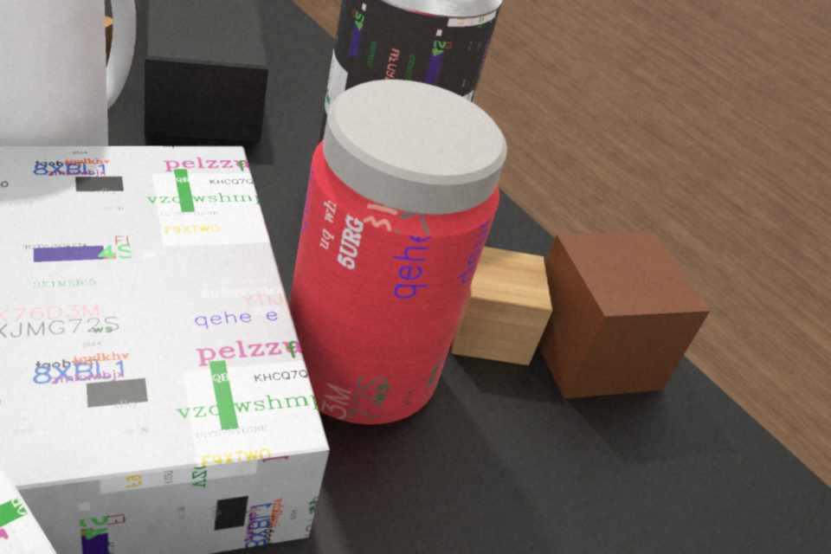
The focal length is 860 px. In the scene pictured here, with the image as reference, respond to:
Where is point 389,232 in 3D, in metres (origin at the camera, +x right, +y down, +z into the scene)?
(-0.008, -0.014, 0.262)

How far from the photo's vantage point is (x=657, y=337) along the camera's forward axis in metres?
0.349

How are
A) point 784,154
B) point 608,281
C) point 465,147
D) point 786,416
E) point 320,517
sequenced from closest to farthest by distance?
point 465,147
point 320,517
point 608,281
point 786,416
point 784,154

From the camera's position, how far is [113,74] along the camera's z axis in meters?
0.402

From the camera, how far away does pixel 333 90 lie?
14.94 inches

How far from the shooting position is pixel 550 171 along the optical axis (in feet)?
6.073

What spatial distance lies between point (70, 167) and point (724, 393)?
29.0cm

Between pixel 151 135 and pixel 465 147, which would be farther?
pixel 151 135

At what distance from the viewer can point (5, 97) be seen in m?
0.319

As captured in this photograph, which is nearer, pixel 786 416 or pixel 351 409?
pixel 351 409

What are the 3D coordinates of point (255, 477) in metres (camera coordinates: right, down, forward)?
(-0.047, 0.059, 0.255)

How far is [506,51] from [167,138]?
1.915 m

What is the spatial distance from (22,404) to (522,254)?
20.8 centimetres

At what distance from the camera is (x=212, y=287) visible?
0.971 ft

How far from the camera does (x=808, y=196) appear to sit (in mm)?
2007

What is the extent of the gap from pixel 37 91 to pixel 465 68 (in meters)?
0.167

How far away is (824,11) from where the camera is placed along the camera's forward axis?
302.3cm
